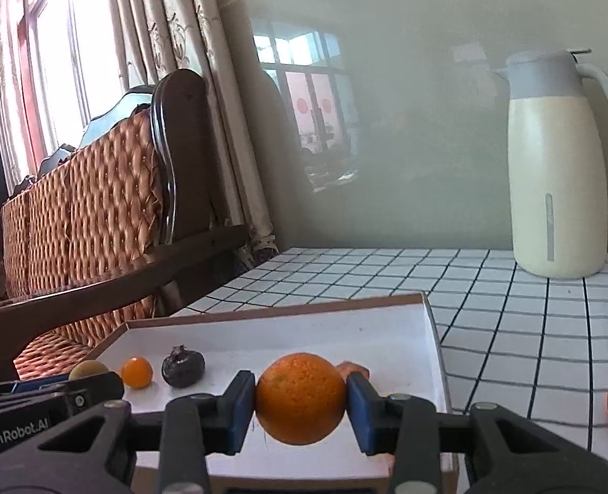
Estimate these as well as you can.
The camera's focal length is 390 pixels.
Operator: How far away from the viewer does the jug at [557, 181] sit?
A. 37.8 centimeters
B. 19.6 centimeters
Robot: A. 37.8 centimeters
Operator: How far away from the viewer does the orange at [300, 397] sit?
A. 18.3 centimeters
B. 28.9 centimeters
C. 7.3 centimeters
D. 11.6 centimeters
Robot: D. 11.6 centimeters
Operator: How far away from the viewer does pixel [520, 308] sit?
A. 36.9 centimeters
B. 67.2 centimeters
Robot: A. 36.9 centimeters
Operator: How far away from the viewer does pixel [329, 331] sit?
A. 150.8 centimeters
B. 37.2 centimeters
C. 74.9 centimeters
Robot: B. 37.2 centimeters
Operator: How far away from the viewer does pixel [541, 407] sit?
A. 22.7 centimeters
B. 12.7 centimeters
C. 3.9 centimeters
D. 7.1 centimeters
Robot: A. 22.7 centimeters
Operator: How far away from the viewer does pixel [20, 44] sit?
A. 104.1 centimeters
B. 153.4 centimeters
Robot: B. 153.4 centimeters
